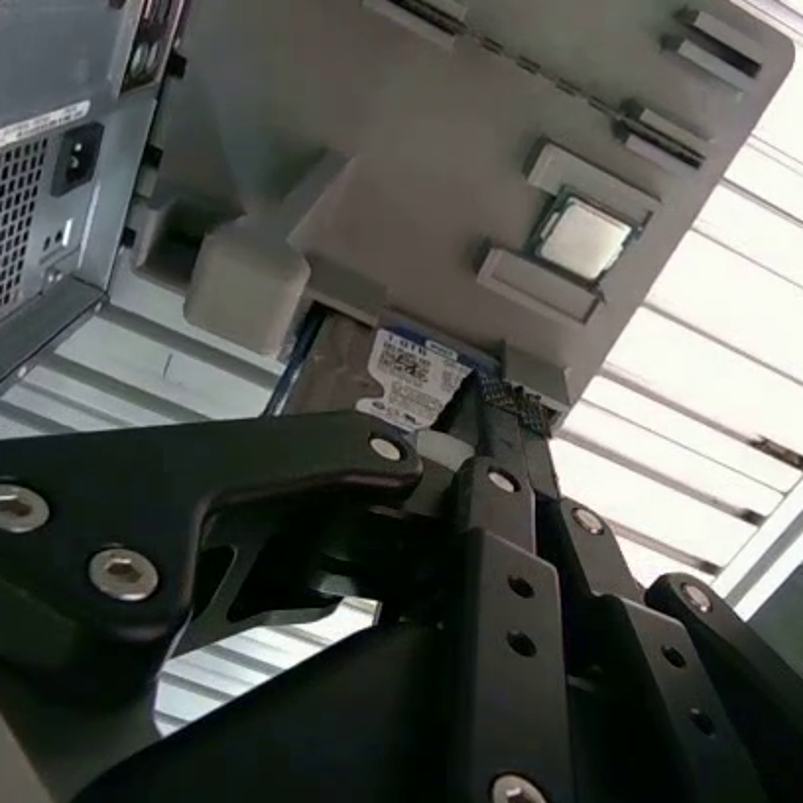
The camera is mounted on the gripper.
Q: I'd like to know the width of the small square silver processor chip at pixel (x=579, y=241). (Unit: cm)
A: 3.3 centimeters
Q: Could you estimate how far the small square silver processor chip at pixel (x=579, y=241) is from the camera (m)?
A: 0.334 meters
